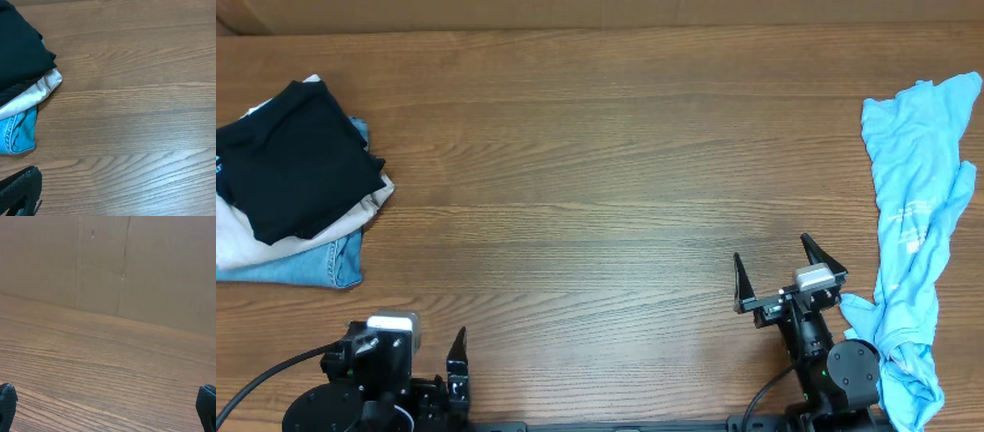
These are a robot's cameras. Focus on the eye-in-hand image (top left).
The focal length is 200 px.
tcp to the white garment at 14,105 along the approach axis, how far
0.28 m
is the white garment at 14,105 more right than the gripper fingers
no
